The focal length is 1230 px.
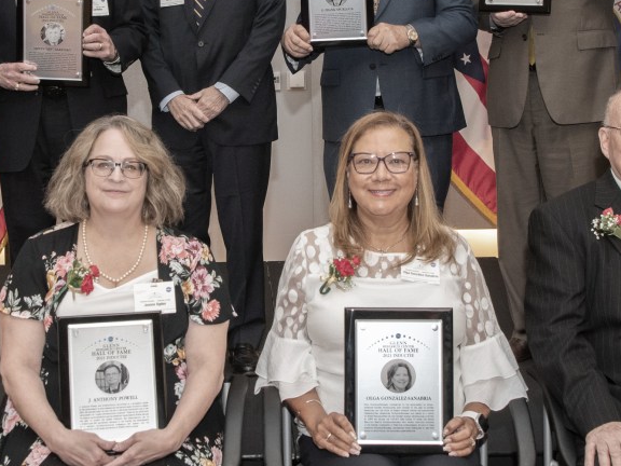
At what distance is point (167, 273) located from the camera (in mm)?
3131

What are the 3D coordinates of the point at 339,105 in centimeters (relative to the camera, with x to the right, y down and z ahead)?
(10, -45, 429)

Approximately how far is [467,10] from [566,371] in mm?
1572

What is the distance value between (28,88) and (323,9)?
1020mm

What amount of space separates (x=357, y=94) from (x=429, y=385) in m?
1.54

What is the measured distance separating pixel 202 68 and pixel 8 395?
154 centimetres

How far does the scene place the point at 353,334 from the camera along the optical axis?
2.97 metres

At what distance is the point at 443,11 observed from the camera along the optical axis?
167 inches

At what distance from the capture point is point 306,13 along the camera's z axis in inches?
162

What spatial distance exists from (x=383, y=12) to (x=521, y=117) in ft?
1.97

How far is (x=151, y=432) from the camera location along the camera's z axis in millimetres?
2973

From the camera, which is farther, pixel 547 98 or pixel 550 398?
pixel 547 98

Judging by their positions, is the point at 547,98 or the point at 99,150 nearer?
the point at 99,150

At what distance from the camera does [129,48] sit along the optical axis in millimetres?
4208

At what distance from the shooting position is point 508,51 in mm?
4301

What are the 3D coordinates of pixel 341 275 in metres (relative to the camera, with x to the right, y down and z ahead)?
(0.08, 0.11, 3.11)

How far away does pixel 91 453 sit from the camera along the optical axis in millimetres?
2918

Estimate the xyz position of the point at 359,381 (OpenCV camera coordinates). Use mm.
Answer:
(117, 358, 2979)

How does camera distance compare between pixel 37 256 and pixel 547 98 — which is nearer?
pixel 37 256

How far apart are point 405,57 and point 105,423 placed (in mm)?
1827

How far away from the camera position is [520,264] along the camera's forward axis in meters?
4.41
